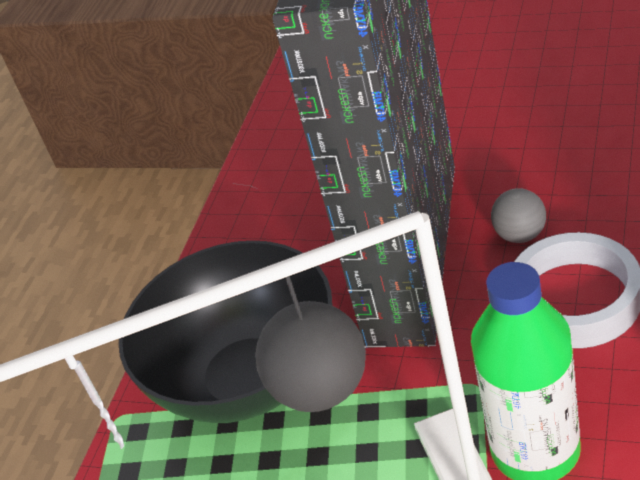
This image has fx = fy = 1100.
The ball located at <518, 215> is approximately 0.04 metres in width.
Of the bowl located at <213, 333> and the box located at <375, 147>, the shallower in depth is the box.
